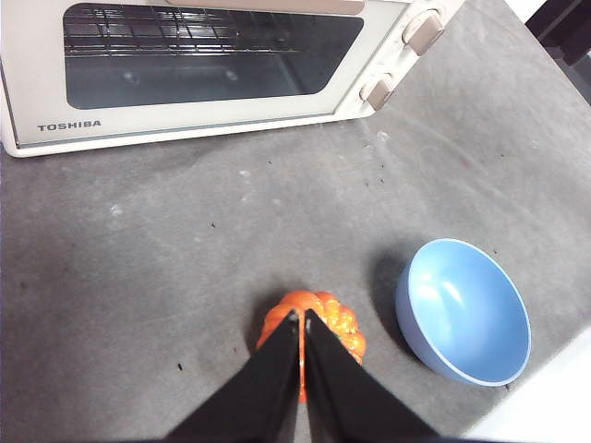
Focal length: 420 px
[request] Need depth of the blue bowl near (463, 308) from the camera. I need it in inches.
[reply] Around 17 in
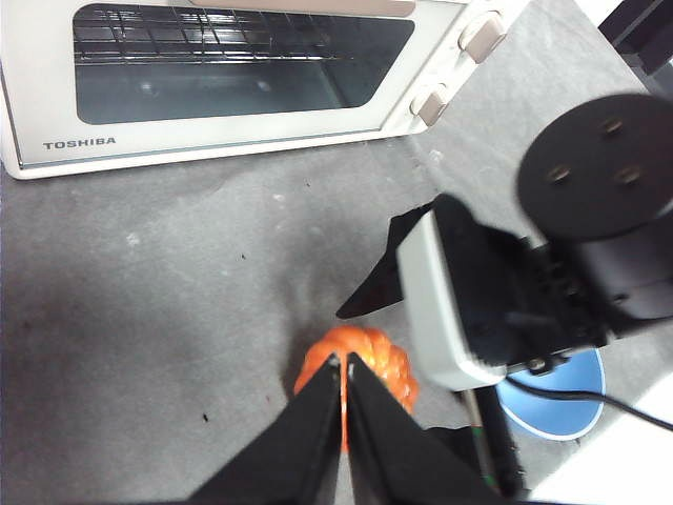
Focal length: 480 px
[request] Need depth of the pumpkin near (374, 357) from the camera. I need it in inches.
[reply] Around 13 in
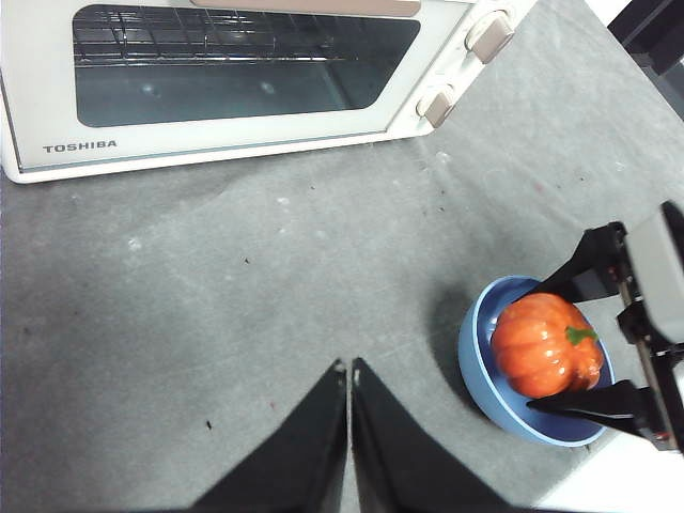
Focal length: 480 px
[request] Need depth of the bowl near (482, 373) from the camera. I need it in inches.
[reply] Around 14 in
